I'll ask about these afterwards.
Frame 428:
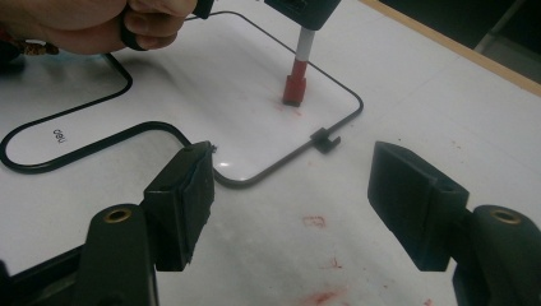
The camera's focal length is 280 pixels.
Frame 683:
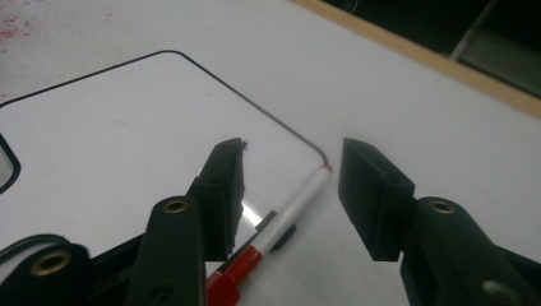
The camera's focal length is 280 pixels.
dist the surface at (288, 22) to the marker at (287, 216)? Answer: 289 mm.
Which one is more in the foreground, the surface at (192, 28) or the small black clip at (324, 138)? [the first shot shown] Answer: The small black clip at (324, 138).
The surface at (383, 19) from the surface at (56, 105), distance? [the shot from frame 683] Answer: 1708 mm.
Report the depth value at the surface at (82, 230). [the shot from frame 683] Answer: 150 mm.
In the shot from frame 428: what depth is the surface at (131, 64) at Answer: 236 mm.
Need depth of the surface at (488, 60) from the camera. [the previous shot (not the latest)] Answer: 417 mm.
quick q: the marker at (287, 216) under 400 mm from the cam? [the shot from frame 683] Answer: Yes.
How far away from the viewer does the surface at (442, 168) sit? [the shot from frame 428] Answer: 223 mm.
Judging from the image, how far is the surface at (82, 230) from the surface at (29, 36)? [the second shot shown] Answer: 238 mm.
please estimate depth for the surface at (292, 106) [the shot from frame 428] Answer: 235 mm.
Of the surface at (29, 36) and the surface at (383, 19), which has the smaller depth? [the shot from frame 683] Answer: The surface at (29, 36).
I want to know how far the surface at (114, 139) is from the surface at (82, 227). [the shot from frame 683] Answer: 67 mm.
